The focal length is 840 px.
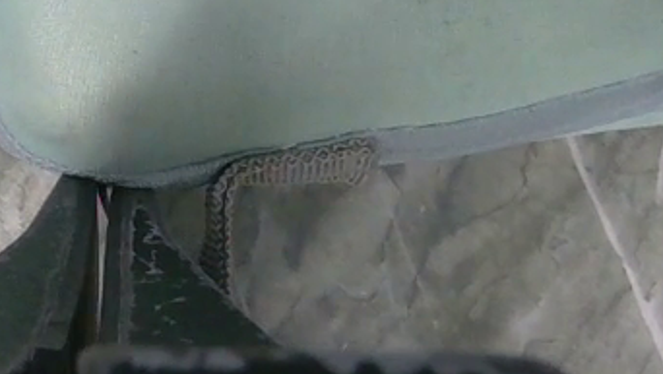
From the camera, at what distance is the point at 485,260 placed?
186 mm

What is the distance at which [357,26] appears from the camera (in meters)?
0.12

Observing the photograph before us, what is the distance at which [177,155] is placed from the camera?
0.408 ft

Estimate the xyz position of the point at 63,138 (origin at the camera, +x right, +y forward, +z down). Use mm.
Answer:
(-40, 120, -7)

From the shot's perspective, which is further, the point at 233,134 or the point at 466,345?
the point at 466,345

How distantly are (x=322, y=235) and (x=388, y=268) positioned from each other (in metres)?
0.01

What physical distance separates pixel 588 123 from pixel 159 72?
7.8 centimetres

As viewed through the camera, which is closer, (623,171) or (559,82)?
(559,82)

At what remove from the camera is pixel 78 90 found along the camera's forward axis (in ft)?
0.39

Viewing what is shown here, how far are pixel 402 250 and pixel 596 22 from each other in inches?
2.65

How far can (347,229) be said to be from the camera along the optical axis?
0.18m

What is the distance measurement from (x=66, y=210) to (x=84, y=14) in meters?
0.03

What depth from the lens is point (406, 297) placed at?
0.598 ft

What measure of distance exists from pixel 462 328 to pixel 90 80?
10.0 cm

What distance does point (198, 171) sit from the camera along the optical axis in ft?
0.42

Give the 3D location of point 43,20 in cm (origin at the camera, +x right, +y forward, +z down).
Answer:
(-4.2, 11.6, -2.4)

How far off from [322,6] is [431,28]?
0.02 m

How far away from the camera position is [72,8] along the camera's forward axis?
117mm

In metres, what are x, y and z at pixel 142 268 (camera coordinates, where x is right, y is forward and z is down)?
(-0.021, 0.094, 0.009)

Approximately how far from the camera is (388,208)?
0.595ft
